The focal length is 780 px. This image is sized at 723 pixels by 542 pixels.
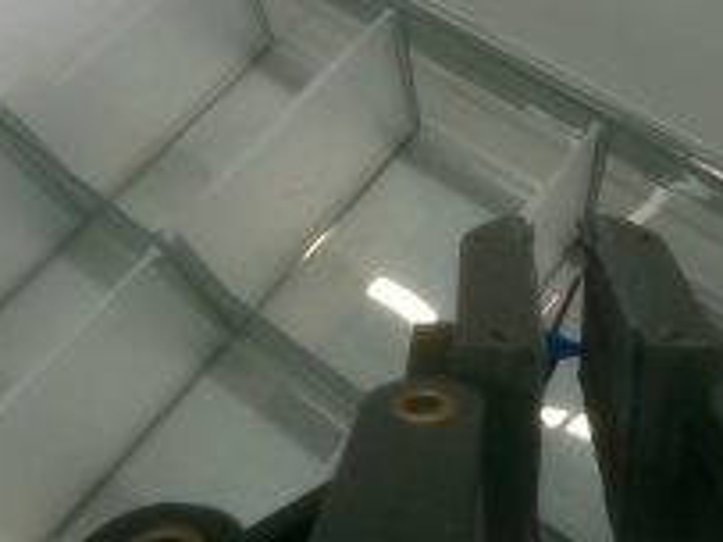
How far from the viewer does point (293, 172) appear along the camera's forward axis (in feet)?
0.518

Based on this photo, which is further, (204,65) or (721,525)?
(204,65)

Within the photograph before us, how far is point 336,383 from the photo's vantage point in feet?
0.535

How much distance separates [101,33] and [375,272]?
75 millimetres

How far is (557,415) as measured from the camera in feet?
0.517

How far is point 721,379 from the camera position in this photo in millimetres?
68

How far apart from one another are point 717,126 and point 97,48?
140 millimetres

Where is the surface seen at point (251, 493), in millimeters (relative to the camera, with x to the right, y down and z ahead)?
(-21, 44, 162)

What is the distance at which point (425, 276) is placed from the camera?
0.174 metres

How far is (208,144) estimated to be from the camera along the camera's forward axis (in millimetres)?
199

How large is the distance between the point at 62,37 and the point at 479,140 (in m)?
0.113

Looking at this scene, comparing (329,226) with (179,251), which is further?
(329,226)

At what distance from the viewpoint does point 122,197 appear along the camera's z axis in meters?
0.197

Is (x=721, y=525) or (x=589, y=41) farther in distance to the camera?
(x=589, y=41)

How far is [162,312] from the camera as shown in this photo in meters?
0.150

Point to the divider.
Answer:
(564, 208)

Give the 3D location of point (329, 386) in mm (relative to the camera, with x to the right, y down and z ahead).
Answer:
(-6, 24, 165)

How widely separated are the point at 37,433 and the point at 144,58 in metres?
0.083
